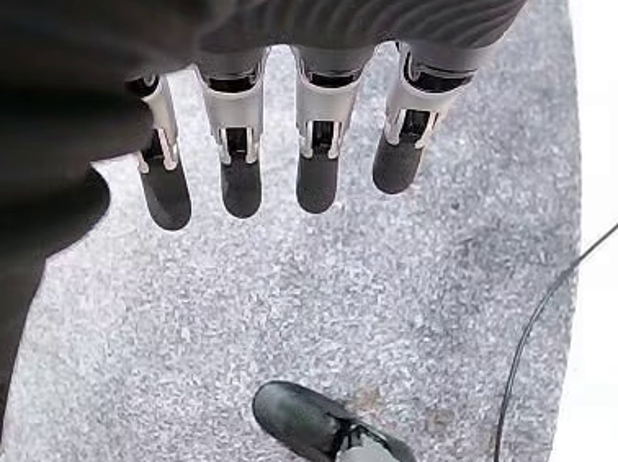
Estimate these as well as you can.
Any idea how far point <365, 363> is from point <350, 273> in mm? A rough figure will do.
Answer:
114mm
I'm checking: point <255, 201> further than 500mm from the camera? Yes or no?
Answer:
No
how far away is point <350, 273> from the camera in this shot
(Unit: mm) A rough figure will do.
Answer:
648mm
